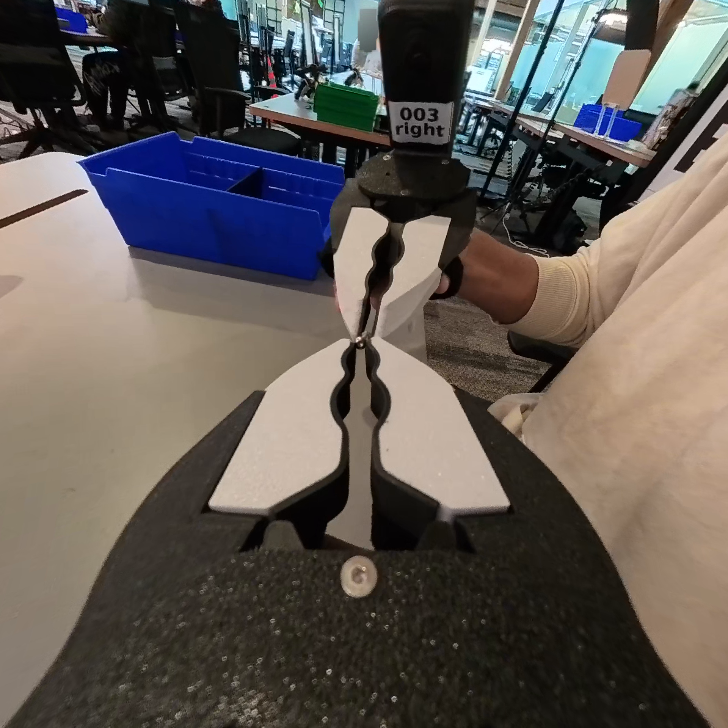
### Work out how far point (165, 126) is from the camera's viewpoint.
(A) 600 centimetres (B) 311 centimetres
B

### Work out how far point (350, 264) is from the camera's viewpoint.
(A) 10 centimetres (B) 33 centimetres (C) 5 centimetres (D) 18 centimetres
D

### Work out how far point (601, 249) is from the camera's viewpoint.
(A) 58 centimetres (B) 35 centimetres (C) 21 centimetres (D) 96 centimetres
B

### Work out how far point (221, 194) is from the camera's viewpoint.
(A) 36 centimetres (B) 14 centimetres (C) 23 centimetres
A

